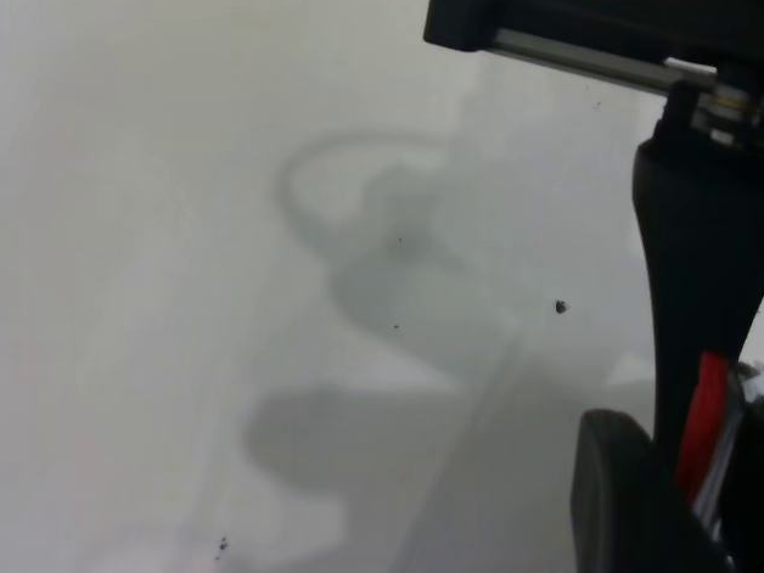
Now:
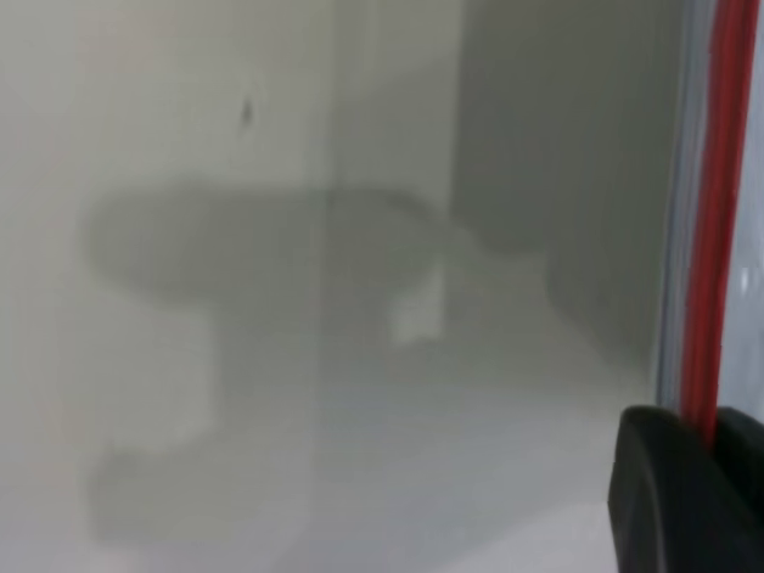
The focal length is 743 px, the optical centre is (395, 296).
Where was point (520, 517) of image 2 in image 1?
out of view
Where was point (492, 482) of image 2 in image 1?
out of view
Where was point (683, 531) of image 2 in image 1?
on the gripper
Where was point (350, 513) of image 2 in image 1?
out of view
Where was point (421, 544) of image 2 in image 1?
out of view
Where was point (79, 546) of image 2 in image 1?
out of view
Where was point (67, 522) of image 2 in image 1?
out of view
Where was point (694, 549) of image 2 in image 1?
on the gripper
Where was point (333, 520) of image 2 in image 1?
out of view
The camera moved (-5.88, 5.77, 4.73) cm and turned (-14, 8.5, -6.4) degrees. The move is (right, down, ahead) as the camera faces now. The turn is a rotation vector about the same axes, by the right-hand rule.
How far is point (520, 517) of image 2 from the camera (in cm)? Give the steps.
Same point in image 1: out of view, so can't triangulate
Estimated depth ≈ 21.6 cm
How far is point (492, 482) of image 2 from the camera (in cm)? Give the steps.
Same point in image 1: out of view, so can't triangulate
Estimated depth ≈ 21.4 cm
